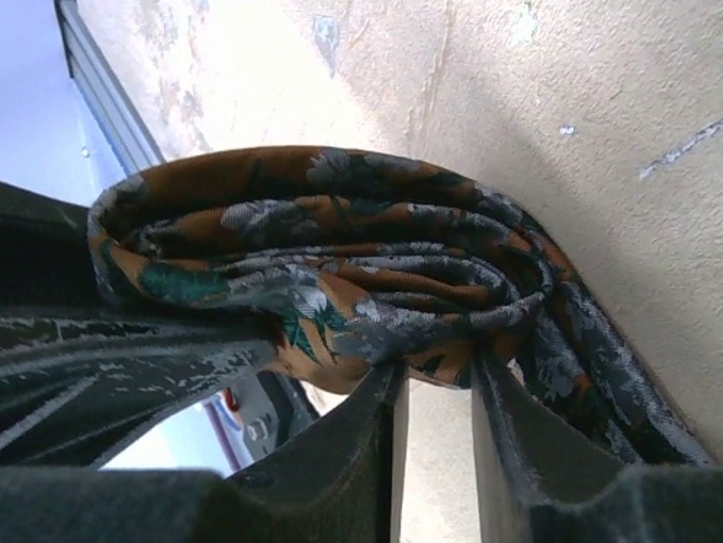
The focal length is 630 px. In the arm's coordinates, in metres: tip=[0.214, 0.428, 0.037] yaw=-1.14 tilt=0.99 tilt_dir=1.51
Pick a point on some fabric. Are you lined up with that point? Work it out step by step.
Fabric: at (397, 264)
Where the gripper would land if lowered vertically: (512, 327)
Error right in the image ≈ -0.001 m
Error up in the image ≈ 0.027 m
Image right, in the arm's axes = (cos(yaw), sin(yaw)) = (cos(-1.14), sin(-1.14)) = (0.418, -0.909)
Image up, in the arm's axes = (-sin(yaw), cos(yaw)) = (0.909, 0.418)
Move = error right × image right + error up × image up = -0.001 × (0.418, -0.909) + 0.027 × (0.909, 0.418) = (0.024, 0.012) m
New position = tip + move = (0.214, 0.428) + (0.024, 0.012) = (0.238, 0.440) m
Length of the move = √(0.024² + 0.012²) = 0.027 m
Lined up (within 0.02 m)? 0.027 ≥ 0.02, so no
